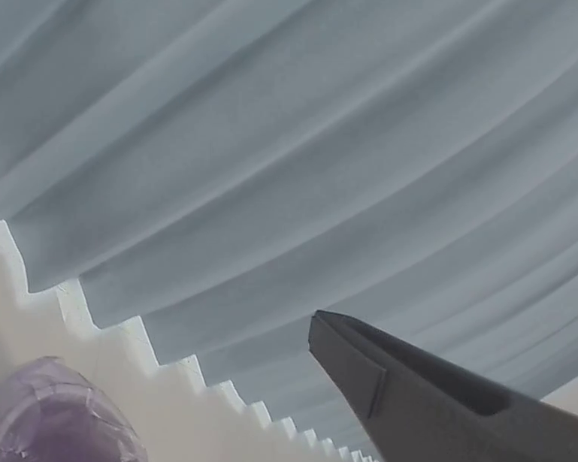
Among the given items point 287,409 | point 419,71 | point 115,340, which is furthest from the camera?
point 287,409

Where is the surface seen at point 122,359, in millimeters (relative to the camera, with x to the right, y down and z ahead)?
(-344, 302, 821)

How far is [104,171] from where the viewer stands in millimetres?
553

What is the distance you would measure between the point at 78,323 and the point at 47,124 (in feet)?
1.498

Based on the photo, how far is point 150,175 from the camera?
540 mm

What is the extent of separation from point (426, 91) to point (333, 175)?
18.8 cm

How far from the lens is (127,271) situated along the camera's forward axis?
0.687 m

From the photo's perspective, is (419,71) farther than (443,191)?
No

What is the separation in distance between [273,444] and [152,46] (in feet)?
4.241

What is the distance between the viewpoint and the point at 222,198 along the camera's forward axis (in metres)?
0.646

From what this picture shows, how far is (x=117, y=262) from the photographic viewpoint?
27.13 inches

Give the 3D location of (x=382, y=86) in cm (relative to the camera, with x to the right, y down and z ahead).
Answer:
(12.4, -16.9, 48.1)

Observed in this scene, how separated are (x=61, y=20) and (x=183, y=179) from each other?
0.913 ft

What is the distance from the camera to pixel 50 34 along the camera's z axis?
38.8 cm

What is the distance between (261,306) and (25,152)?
542mm

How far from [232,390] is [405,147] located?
89.8cm

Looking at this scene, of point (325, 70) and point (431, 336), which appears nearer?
point (325, 70)

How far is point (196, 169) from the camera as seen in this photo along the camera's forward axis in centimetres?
52.9

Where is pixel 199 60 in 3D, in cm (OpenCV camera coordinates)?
(-10.1, -21.0, 44.6)

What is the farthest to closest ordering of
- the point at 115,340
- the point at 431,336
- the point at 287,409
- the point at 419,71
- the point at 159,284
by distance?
the point at 287,409 > the point at 431,336 > the point at 115,340 > the point at 159,284 > the point at 419,71

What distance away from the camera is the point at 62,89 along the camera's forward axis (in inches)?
15.86

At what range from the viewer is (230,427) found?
110.4cm

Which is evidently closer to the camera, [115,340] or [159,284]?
[159,284]
